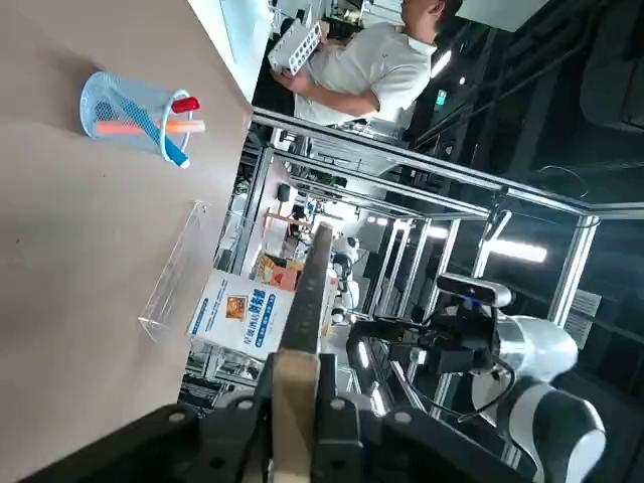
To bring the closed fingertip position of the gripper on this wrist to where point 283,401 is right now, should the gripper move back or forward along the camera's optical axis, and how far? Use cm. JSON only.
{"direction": "back", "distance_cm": 4.4}

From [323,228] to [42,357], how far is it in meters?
0.47

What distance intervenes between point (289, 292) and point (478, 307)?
0.53 metres

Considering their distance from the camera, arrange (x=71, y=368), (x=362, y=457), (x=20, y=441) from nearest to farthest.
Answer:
(x=362, y=457), (x=20, y=441), (x=71, y=368)

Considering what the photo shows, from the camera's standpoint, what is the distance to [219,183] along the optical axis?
3.658ft

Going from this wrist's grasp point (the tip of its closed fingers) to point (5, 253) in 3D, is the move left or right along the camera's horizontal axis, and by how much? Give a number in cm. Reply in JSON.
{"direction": "left", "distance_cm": 31.3}

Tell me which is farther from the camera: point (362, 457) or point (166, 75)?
point (166, 75)

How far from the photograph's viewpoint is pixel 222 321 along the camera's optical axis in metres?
0.89

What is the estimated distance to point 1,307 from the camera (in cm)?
40.4

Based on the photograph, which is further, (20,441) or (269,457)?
(20,441)

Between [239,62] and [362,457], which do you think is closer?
[362,457]

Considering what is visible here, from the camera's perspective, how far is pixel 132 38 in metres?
0.51

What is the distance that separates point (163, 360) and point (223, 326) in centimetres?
27.8

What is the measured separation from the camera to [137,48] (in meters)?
0.53

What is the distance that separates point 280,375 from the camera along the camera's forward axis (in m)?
0.11

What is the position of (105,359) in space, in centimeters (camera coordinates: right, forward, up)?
(-38.5, 68.2, -19.8)

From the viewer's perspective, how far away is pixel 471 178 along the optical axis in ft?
4.00

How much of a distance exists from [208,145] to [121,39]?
0.45 metres

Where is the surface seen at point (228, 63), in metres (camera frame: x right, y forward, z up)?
(-0.223, 0.912, 0.431)

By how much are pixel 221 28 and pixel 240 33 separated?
0.440 ft

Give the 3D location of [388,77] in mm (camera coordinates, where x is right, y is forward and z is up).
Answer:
(267, 1595, 694)

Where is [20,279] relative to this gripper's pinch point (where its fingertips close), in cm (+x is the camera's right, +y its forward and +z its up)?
(-32.2, 26.5, 1.6)

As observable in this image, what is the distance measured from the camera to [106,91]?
1.490 ft

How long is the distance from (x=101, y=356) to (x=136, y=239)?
0.684 feet

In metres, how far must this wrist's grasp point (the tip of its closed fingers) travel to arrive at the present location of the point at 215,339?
0.76

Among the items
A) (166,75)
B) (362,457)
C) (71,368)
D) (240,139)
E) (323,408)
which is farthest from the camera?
(240,139)

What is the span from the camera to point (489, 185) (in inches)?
47.92
